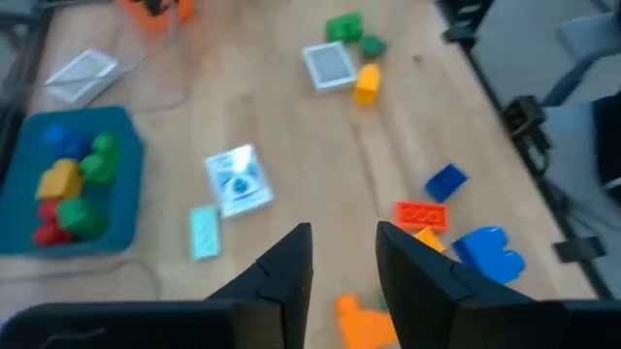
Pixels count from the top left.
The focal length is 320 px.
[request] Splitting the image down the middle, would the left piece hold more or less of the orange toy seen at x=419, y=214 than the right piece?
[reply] less
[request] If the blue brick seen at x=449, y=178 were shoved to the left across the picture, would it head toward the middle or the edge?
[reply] the middle
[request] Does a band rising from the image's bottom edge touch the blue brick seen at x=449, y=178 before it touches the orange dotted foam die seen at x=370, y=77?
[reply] yes
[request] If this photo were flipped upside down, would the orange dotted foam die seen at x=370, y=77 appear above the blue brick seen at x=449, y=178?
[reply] no
